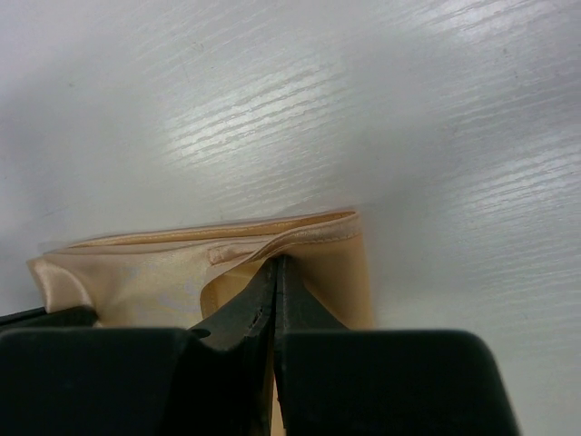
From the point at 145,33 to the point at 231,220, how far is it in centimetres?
7.9

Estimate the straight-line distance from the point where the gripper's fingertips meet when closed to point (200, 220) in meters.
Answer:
0.041

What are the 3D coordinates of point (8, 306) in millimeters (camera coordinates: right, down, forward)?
(-172, 52, 215)

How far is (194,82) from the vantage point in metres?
0.135

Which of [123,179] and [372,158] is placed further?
[123,179]

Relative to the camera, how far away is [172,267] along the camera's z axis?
16.7 cm

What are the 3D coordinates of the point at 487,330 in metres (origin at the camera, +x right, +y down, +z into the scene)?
(0.078, 0.044, 0.142)

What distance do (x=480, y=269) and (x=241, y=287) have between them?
97 mm

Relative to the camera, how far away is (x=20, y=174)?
0.174m

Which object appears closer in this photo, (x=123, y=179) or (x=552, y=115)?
(x=552, y=115)

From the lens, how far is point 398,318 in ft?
0.493

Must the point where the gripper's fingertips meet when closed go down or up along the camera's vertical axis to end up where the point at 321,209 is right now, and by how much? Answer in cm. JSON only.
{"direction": "up", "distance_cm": 2.4}

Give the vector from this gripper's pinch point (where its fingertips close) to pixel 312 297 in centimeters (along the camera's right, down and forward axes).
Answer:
(1.1, 0.2, -4.8)

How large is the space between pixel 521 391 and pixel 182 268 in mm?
156

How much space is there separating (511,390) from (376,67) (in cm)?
14.2

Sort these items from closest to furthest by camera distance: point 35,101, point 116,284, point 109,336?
point 109,336, point 35,101, point 116,284

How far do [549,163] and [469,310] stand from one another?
6.1cm

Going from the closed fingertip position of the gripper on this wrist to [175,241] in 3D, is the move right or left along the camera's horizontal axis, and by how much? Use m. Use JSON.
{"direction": "left", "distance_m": 0.048}

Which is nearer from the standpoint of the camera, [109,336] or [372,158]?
[109,336]

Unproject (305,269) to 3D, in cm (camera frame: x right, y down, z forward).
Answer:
(0.5, 2.0, 14.5)

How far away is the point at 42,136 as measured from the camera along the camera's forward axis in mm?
162

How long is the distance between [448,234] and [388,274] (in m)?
0.028

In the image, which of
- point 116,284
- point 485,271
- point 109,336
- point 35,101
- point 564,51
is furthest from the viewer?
point 116,284

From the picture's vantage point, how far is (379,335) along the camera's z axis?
1.33 inches

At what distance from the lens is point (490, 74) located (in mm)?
111

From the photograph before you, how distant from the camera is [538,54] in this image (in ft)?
0.348

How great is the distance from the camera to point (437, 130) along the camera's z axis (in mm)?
121
